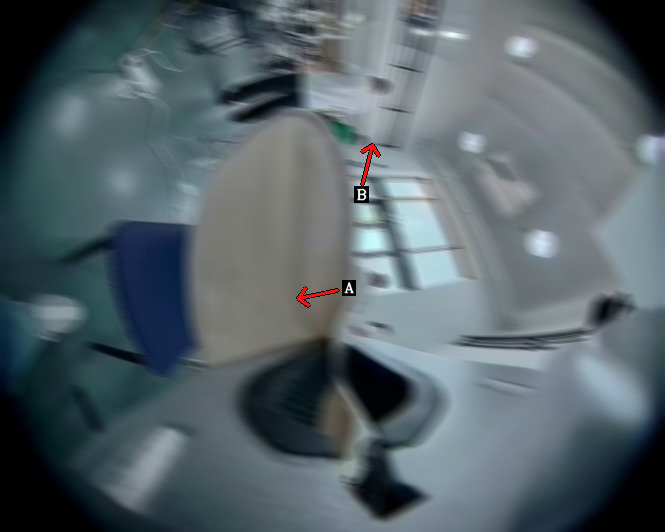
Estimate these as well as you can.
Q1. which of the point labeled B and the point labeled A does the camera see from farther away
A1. the point labeled B

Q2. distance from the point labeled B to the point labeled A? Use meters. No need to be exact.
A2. ~5.37 meters

